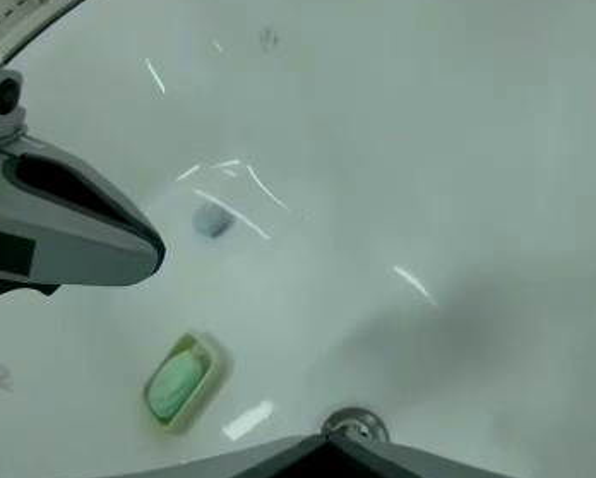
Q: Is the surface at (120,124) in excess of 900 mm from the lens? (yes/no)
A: no
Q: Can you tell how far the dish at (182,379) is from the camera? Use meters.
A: Roughly 0.25 m from the viewpoint.
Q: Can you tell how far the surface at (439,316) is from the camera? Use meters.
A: I'd estimate 0.22 m.
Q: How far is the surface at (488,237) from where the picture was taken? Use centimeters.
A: Its depth is about 19 cm.
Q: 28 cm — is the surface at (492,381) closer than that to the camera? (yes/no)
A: yes
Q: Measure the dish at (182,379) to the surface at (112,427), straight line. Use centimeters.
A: Approximately 17 cm.
